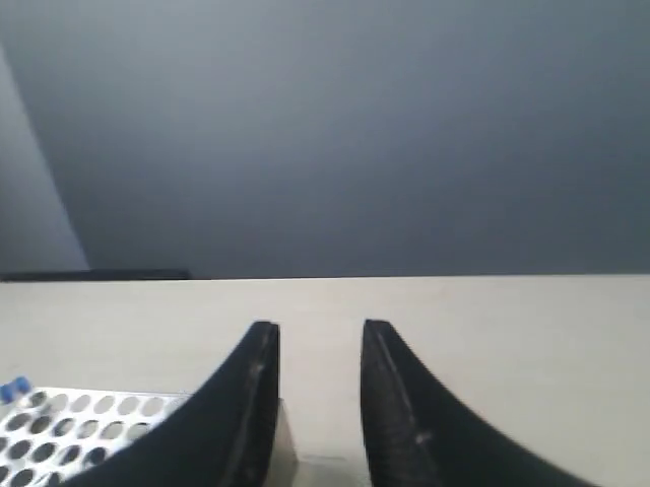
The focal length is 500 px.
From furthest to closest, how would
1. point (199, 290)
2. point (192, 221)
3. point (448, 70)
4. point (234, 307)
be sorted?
point (192, 221) > point (448, 70) > point (199, 290) > point (234, 307)

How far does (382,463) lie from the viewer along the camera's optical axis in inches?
3.66

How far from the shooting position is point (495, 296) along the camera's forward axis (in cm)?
63.5

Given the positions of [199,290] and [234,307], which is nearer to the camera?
[234,307]

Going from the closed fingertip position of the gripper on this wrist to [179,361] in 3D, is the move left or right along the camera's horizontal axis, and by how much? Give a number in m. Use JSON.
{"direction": "left", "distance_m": 0.178}

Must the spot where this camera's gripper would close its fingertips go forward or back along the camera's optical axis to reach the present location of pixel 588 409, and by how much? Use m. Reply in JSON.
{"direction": "forward", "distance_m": 0.347}

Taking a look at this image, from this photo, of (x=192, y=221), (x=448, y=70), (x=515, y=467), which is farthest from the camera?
(x=192, y=221)

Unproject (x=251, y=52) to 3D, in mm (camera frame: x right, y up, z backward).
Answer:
(-130, 307, -903)

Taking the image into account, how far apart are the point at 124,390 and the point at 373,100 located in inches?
23.56

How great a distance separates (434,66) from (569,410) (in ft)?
1.818

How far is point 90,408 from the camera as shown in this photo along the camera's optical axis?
18.13 inches

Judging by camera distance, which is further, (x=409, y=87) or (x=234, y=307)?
(x=409, y=87)

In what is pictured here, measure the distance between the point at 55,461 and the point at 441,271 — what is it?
0.785 meters

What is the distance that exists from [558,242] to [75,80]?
39.03 inches

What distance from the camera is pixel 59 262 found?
4.403 feet

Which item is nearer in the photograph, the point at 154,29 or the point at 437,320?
the point at 437,320

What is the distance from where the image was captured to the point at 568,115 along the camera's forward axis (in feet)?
2.620

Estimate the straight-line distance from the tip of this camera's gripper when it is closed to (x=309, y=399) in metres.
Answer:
0.444

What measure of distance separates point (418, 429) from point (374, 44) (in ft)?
2.725

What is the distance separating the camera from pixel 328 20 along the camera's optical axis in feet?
2.750

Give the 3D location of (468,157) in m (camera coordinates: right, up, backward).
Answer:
(0.254, 0.115, -0.881)

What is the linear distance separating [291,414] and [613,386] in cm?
31.7

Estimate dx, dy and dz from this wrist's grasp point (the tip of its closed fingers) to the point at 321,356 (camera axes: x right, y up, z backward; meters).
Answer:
(-0.002, -0.126, -0.470)

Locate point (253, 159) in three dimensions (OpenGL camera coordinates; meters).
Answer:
(-0.143, 0.129, -1.019)

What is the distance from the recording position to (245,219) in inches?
43.71

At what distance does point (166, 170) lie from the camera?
109.3 cm

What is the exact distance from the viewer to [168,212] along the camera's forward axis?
1.157m
